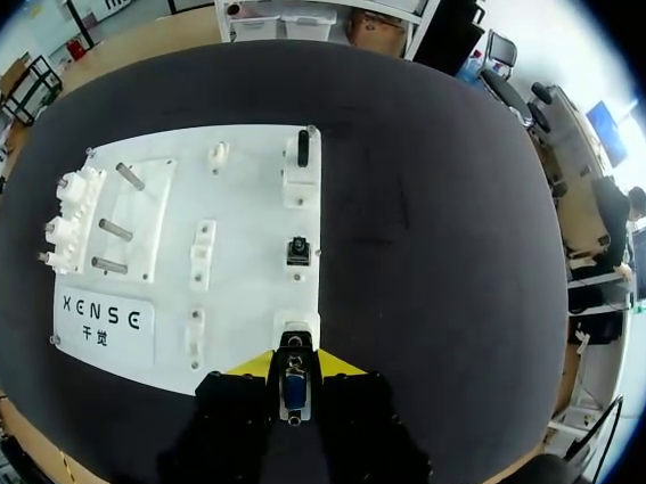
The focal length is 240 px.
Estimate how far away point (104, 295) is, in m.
0.167
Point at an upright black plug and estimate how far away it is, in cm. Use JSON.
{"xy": [304, 149], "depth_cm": 16.0}
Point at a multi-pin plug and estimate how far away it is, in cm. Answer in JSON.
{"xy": [293, 386], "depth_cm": 8.9}
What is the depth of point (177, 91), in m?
0.222
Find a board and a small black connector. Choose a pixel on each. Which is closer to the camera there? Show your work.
Board: at (252, 228), depth ≈ 19.0 cm
Small black connector: at (297, 249), depth ≈ 16.8 cm
Comparison: 16.8 < 19.0
Closer: small black connector
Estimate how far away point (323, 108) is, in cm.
22.7
